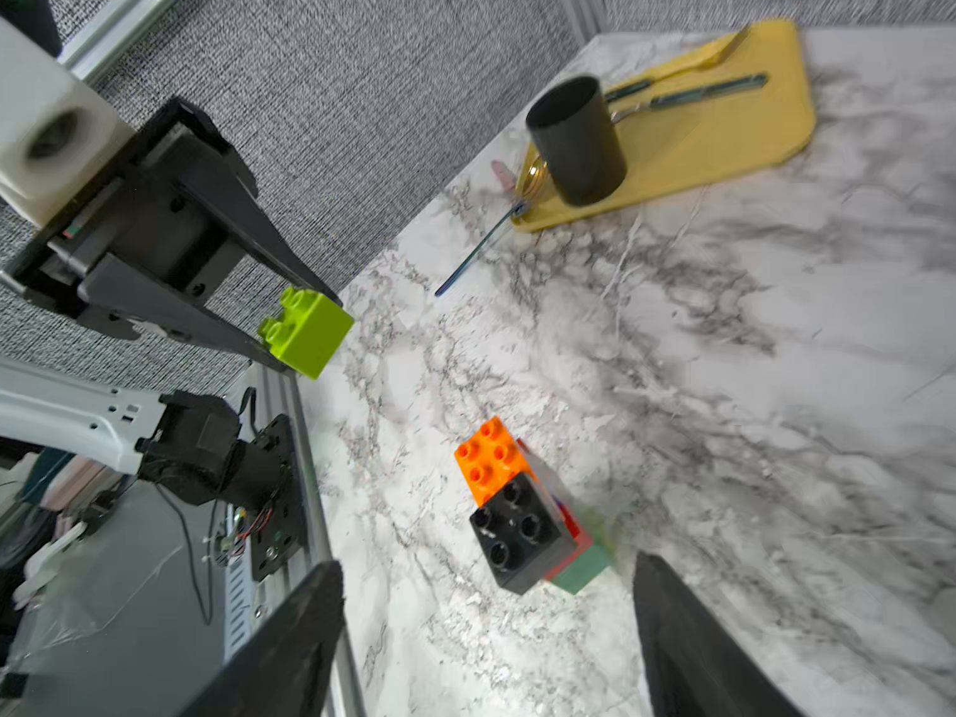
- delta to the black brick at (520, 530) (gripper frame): 1.3 cm to the right, 5.1 cm down and 6.0 cm forward
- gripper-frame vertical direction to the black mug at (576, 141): up
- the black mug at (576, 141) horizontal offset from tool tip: 8.8 cm to the right
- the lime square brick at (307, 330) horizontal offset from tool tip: 7.7 cm to the left
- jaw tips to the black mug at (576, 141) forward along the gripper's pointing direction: 40.9 cm
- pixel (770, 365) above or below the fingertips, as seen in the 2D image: above
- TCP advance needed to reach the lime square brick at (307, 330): 10.0 cm
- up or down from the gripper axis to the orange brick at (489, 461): down
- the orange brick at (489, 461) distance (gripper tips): 12.6 cm
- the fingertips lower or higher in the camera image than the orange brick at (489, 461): lower
